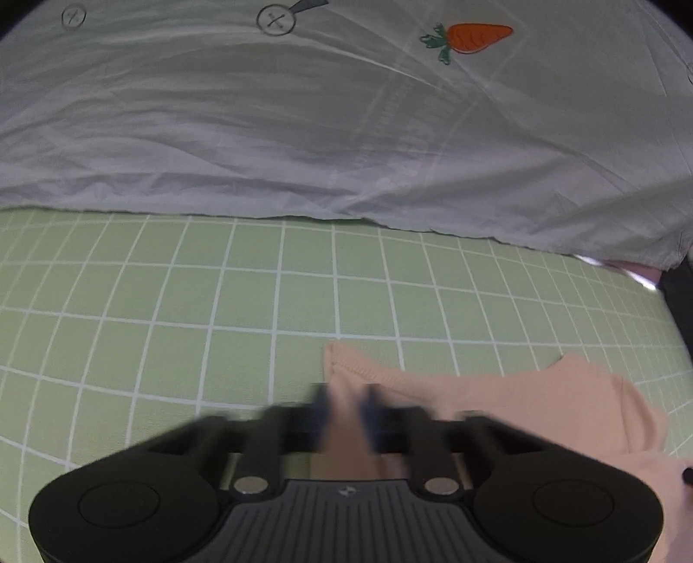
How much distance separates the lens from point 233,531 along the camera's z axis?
0.05 meters

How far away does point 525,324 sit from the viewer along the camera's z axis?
23.9 cm

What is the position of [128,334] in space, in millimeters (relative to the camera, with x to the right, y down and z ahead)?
(-132, 11, 164)

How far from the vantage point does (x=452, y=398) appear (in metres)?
0.18

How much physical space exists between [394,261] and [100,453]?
0.24 meters

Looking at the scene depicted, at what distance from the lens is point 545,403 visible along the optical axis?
0.631 ft

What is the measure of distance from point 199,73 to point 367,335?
234mm

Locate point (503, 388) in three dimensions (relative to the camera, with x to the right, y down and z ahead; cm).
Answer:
(10.6, 4.9, 19.6)

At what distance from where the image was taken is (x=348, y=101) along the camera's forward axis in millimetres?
206

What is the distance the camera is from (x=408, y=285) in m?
0.23

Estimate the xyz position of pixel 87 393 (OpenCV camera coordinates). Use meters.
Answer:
(-0.148, 0.044, 0.137)

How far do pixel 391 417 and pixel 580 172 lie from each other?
339mm

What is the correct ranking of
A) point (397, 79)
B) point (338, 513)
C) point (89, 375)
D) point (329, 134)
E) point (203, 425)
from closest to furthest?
1. point (338, 513)
2. point (203, 425)
3. point (89, 375)
4. point (397, 79)
5. point (329, 134)

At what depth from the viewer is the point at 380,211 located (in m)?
0.26

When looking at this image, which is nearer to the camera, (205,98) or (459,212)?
(205,98)

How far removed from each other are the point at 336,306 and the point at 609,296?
0.35 metres

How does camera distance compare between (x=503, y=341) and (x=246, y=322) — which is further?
(x=503, y=341)

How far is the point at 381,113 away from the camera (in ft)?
0.71

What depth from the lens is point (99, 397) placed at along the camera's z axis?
0.455 ft

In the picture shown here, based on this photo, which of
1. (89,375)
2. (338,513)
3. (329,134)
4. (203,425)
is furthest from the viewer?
(329,134)

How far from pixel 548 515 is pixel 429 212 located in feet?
0.88

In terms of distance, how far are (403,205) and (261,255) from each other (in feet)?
0.42

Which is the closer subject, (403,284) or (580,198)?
(403,284)
